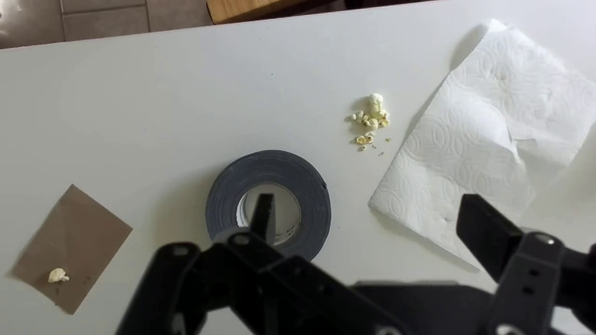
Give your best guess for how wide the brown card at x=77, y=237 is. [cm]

10.9 cm

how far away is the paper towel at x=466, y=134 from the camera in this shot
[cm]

42.3 cm

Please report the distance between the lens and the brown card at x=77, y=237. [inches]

19.1 in

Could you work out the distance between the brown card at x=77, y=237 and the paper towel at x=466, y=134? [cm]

54.3 cm

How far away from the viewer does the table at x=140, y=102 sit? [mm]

456 mm

